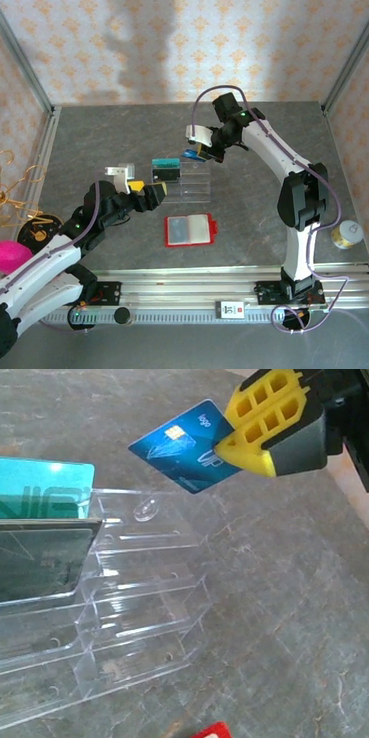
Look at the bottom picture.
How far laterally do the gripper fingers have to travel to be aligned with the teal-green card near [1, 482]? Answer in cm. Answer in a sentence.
With respect to the gripper tips, the lateral displacement of the teal-green card near [1, 482] is 9.9 centimetres left.
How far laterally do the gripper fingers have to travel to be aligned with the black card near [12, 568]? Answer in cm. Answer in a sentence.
With respect to the gripper tips, the lateral displacement of the black card near [12, 568] is 9.6 centimetres left.
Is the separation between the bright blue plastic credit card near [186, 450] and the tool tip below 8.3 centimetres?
No
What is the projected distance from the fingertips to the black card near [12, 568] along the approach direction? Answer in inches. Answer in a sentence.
The forward distance from the fingertips along the gripper's axis to the black card near [12, 568] is 4.8 inches.
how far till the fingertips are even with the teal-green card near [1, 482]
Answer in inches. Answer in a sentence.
For the fingertips to be even with the teal-green card near [1, 482], the arm must advance 5.4 inches.
